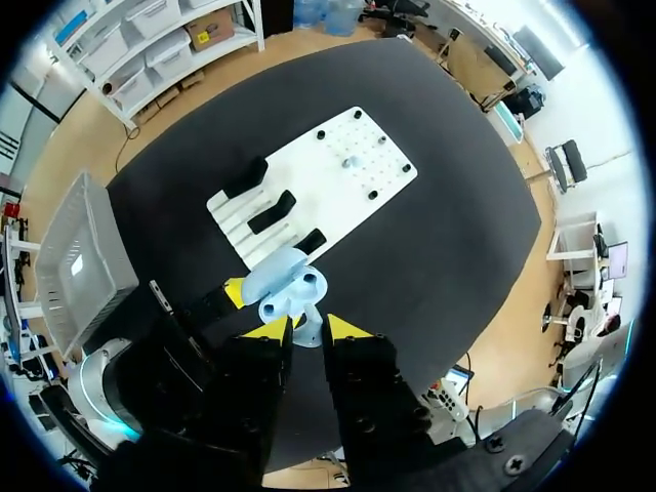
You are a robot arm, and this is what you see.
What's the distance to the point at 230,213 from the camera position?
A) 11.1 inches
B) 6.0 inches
A

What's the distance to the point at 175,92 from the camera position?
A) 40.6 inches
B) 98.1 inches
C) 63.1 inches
A

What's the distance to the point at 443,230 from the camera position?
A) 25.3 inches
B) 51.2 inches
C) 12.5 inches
C

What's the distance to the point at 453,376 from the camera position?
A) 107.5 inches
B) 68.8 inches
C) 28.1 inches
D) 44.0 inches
C

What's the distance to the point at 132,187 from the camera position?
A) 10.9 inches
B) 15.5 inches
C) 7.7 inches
A

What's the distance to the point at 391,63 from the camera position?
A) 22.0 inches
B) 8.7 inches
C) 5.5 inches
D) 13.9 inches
D

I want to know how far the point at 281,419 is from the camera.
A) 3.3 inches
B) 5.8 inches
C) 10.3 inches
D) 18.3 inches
C

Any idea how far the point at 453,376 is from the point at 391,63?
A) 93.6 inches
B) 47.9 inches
B

